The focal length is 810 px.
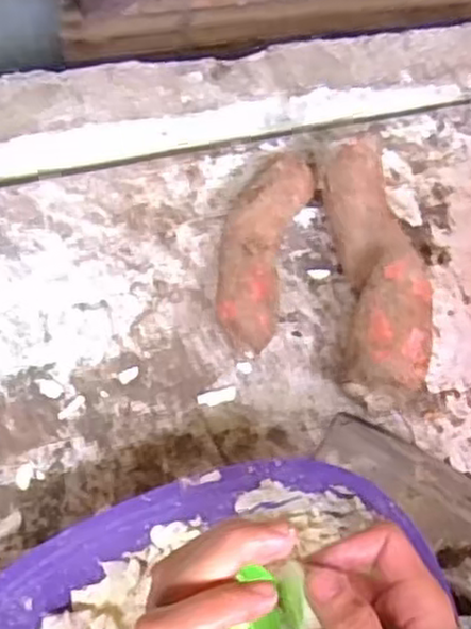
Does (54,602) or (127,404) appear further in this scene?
(127,404)

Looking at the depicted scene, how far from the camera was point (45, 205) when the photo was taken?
2.343 ft

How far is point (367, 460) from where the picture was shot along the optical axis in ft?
1.896

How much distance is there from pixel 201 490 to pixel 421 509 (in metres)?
0.155

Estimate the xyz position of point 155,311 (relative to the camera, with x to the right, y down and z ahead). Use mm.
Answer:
(-62, -1, 657)

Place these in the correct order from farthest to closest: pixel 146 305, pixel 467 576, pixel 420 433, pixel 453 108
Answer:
pixel 453 108 → pixel 146 305 → pixel 420 433 → pixel 467 576

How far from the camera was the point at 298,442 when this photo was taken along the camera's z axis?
0.598m

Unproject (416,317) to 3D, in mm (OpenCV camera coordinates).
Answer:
(131, 2, 574)

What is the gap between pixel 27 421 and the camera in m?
0.617

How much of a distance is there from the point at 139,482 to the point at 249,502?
102mm

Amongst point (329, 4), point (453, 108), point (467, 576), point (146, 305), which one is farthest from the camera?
point (329, 4)

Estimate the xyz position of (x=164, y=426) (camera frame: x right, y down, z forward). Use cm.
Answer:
(-5.2, 8.4, 60.8)

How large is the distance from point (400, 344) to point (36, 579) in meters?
0.282

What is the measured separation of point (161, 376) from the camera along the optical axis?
62.9 cm

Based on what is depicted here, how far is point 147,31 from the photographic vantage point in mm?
1577

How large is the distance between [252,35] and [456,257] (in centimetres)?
107.1

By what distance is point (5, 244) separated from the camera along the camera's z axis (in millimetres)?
698

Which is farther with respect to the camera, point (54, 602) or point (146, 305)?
point (146, 305)

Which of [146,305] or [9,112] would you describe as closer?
[146,305]

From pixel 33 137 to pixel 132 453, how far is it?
0.308 m

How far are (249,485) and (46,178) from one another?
36.3cm

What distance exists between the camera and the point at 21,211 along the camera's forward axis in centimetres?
71.3

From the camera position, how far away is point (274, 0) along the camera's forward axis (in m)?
1.585
